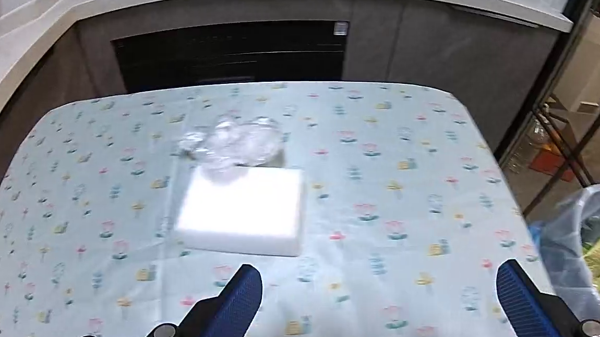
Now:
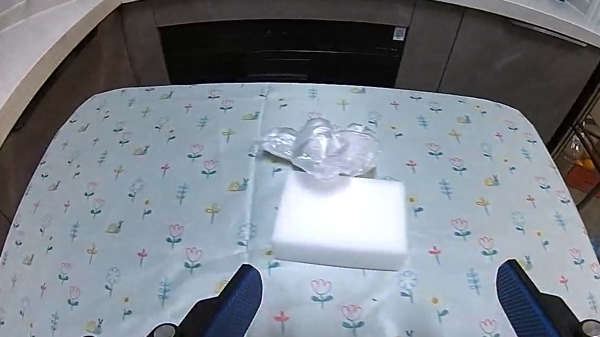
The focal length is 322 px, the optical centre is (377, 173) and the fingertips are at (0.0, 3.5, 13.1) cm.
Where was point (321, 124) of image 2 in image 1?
[226, 120]
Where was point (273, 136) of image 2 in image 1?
[189, 135]
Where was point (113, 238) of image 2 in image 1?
[60, 238]
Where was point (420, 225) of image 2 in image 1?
[324, 211]
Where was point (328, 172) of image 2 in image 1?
[220, 163]
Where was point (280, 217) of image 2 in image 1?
[184, 208]
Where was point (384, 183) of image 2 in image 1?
[282, 171]
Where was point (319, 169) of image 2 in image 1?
[211, 160]
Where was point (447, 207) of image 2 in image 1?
[355, 192]
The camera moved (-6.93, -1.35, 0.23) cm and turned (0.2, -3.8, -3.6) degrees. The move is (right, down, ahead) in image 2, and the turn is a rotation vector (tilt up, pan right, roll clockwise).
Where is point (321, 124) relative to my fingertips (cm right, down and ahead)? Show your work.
Same point in image 1: (226, 120)
Lens distortion: too large to triangulate
Depth ~ 27.9 cm
Right of the camera = (x - centre x) * depth / focal length = (321 - 377) * 27.9 / 322 = -4.9 cm
Down from the camera = (y - centre y) * depth / focal length = (124 - 173) * 27.9 / 322 = -4.2 cm
Offset = (right, down, depth) - fingertips = (-4.9, -4.2, 27.9) - (0.0, 3.5, 13.1) = (-4.9, -7.7, 14.8) cm
If I closed now, would that point be between the fingertips? no
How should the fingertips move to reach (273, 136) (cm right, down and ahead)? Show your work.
Same point in image 1: (189, 135)
Lens distortion: too large to triangulate
Depth ~ 28.8 cm
Right of the camera ~ -9.6 cm
Down from the camera ~ -3.5 cm
Offset = (right, down, depth) - fingertips = (-9.6, -3.5, 28.8) - (0.0, 3.5, 13.1) = (-9.6, -7.0, 15.7) cm
If I closed now, would that point be between the fingertips? no
